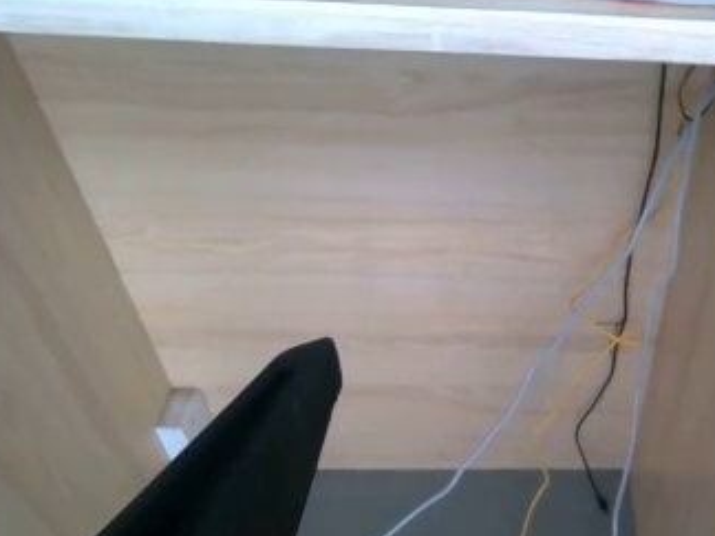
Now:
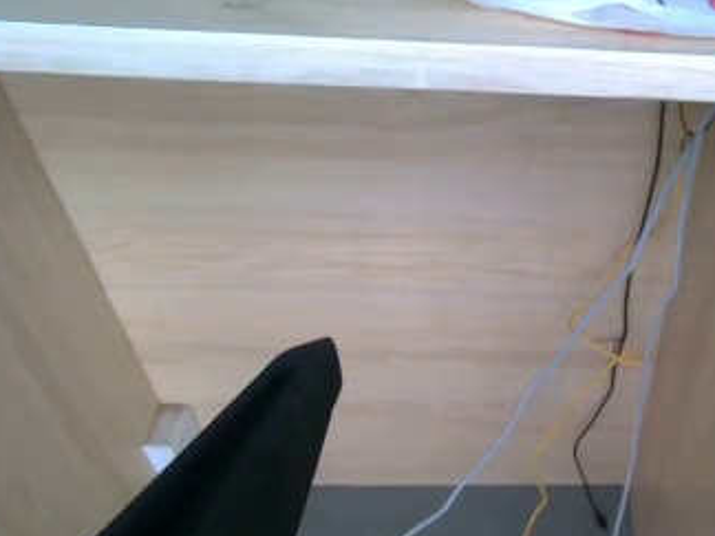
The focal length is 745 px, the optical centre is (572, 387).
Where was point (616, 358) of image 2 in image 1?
[617, 339]
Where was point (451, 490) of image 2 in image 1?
[453, 474]
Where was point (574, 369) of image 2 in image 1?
[575, 353]
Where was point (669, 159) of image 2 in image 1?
[668, 144]
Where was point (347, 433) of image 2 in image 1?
[353, 417]
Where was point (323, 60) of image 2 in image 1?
[346, 24]
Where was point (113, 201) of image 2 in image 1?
[129, 186]
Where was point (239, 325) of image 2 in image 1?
[249, 309]
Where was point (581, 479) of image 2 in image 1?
[582, 462]
